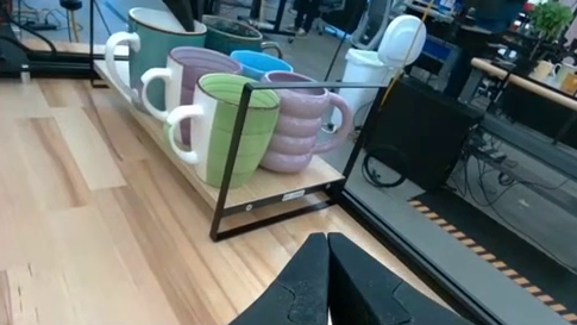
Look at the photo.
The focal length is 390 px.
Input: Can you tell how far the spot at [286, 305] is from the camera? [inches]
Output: Around 2.5 in.
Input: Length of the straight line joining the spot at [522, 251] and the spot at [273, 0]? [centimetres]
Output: Estimated: 360.6 cm.
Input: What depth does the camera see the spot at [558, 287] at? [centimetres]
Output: About 193.0 cm.
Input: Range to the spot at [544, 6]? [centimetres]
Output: Somewhere near 223.7 cm.
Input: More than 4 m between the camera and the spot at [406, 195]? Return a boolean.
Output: false
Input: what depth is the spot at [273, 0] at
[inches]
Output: Roughly 174.5 in.
